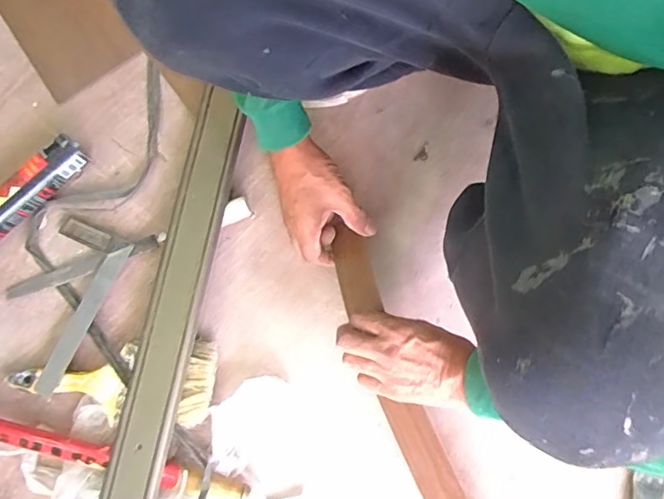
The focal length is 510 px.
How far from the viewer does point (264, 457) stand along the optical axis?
608 millimetres

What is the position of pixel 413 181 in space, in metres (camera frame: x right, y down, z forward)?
(0.106, -0.089, 0.660)

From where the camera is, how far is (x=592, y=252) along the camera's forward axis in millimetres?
258

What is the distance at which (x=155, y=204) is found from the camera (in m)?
0.674

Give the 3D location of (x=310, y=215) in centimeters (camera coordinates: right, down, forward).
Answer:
(-2.3, -3.8, 56.4)

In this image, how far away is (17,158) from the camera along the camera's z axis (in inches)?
26.46

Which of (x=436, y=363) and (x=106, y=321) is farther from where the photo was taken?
(x=106, y=321)

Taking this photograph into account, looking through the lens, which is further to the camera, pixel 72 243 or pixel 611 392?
pixel 72 243

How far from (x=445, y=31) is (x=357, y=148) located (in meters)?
0.321

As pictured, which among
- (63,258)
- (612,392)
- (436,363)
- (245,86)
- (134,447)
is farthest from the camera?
(63,258)

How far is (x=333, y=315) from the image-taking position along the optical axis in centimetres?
64.6

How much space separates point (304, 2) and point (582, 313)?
23.2cm

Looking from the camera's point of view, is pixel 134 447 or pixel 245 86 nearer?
pixel 245 86

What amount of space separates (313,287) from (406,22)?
1.235 ft

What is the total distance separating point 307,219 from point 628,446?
14.92 inches

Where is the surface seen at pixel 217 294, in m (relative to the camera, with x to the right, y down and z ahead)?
(-0.141, 0.056, 0.649)

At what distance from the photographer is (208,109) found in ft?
2.142

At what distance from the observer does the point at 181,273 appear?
618mm

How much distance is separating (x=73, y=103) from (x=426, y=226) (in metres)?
0.494

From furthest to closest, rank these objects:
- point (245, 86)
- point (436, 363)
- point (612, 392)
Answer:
point (436, 363), point (245, 86), point (612, 392)

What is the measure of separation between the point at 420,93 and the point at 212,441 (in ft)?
1.667

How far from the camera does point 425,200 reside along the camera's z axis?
0.652 meters

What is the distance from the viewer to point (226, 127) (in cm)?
64.9
